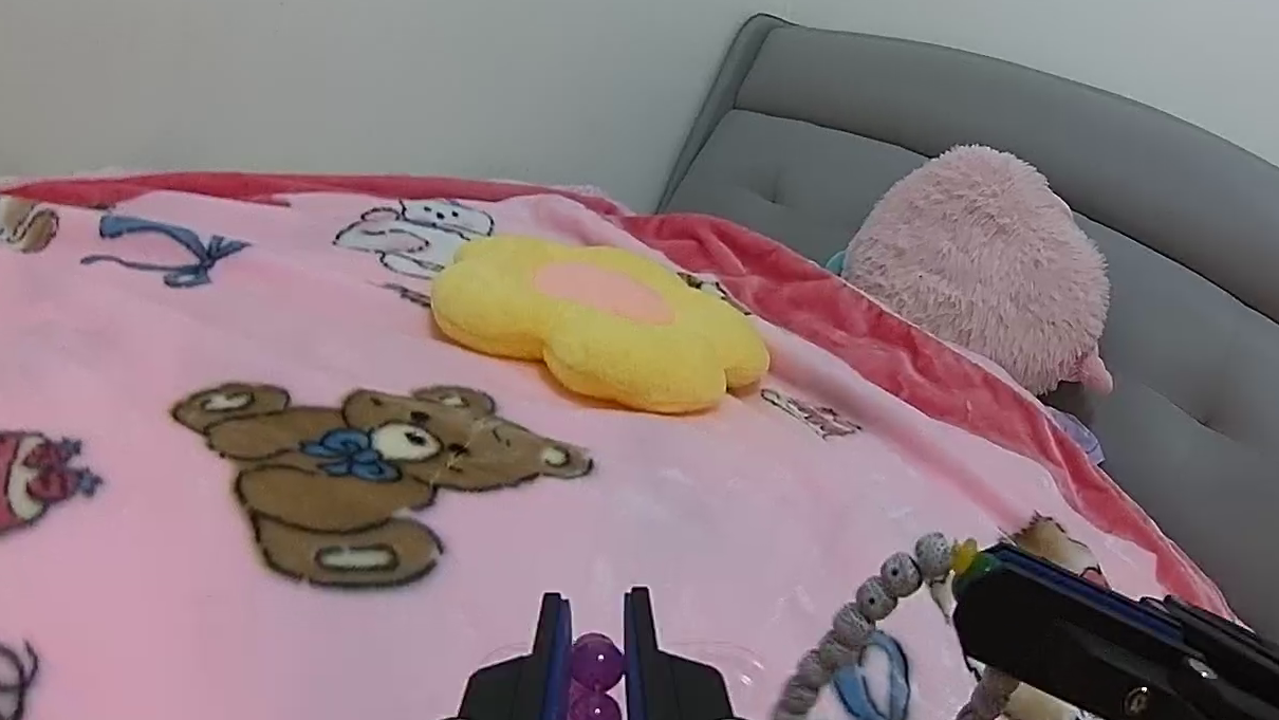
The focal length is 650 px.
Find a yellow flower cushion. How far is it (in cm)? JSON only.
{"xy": [615, 322], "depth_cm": 50.2}
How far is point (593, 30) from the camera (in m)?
1.116
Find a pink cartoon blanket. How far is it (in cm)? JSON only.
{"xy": [81, 504], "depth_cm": 22.6}
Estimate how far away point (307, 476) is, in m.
0.305
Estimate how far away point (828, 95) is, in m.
1.135
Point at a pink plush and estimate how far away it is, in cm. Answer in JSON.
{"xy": [968, 246], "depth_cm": 76.0}
